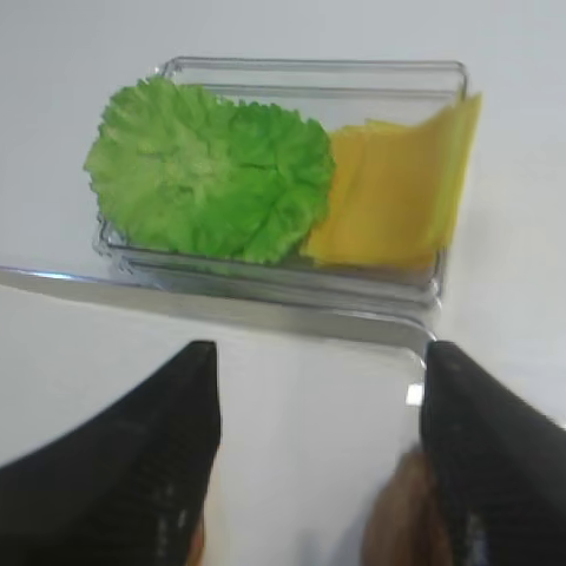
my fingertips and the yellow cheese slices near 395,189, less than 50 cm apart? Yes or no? Yes
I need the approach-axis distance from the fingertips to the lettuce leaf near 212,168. Approximately 25.2 cm
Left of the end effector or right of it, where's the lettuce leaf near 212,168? Left
